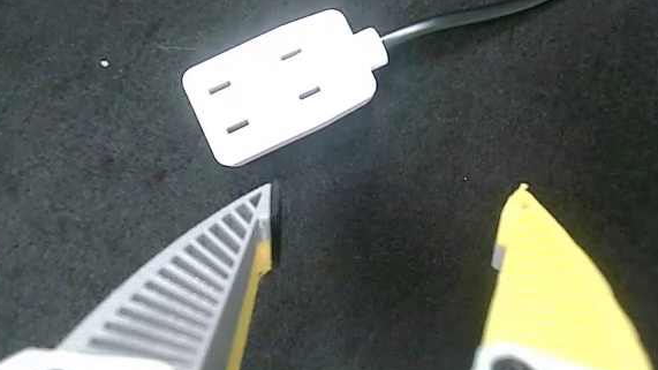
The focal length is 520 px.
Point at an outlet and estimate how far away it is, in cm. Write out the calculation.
Pixel: (280, 85)
Opposite edges: (200, 123), (382, 39)
Span in the image = √((382 - 200)² + (123 - 39)²) = 200 px
Physical span ≈ 5.7 cm
Distance from the camera = focal length · physical span / span in the image = 520 · 5.7 / 200 = 14.8 cm
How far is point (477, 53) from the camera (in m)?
0.162
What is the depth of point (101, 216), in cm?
16.0
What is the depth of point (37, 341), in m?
0.157
